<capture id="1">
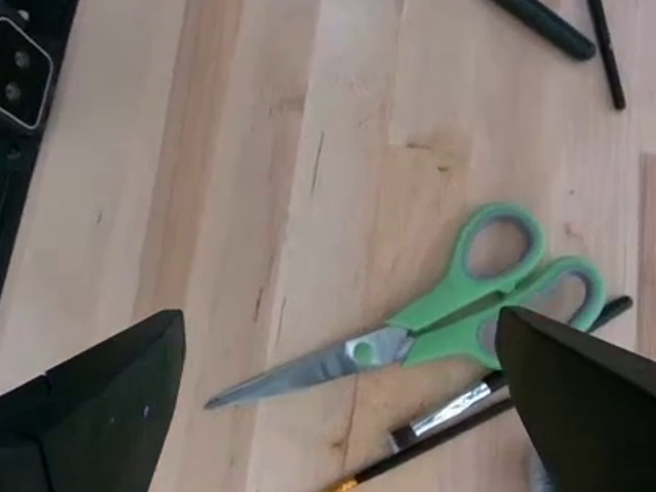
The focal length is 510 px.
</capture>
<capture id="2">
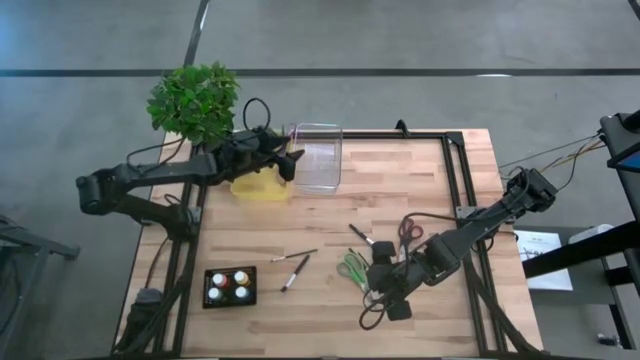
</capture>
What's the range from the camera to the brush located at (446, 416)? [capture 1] Depth: 23.7 cm.
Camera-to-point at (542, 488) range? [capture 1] Approximately 23.3 cm.
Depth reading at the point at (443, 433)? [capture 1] 23.8 cm, roughly.
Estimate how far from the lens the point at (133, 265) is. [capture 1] 25.6 cm, roughly.
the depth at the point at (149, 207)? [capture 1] It's roughly 26.2 cm from the lens.
